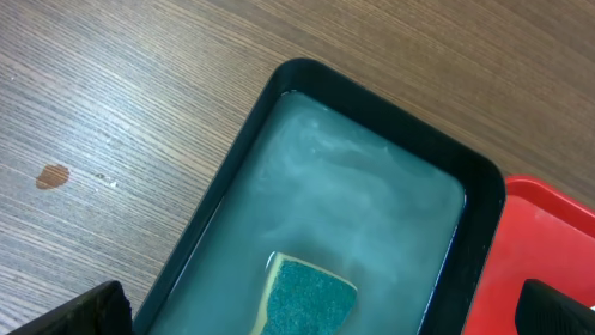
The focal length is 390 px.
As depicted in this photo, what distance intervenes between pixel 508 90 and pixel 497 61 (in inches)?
1.13

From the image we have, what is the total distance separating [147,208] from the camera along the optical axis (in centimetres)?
26.7

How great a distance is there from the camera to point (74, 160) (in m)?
0.27

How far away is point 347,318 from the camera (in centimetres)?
27.2

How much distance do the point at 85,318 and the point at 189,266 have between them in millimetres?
184

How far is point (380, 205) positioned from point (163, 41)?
20.3cm

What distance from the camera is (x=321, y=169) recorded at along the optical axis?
0.29 metres

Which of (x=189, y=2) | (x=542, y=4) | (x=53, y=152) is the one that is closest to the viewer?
(x=53, y=152)

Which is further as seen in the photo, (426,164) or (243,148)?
(426,164)

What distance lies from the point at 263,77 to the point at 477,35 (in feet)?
0.67

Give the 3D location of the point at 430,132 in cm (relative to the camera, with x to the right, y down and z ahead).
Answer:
(9.5, -2.5, 27.3)

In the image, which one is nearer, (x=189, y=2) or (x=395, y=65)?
(x=189, y=2)

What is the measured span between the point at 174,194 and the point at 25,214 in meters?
0.09

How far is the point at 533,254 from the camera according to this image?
30.6cm

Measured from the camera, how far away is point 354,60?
1.045ft

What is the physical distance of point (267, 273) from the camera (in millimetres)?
269

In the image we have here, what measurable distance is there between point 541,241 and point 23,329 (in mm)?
348

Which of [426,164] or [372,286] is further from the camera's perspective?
[426,164]

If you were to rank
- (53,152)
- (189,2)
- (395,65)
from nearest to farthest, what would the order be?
1. (53,152)
2. (189,2)
3. (395,65)

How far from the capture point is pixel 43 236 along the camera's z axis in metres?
0.25

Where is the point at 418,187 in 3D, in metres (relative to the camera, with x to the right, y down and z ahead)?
(0.095, 0.016, 0.300)

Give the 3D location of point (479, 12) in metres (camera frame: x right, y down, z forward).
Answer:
(0.171, -0.146, 0.352)

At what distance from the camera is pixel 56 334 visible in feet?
0.24
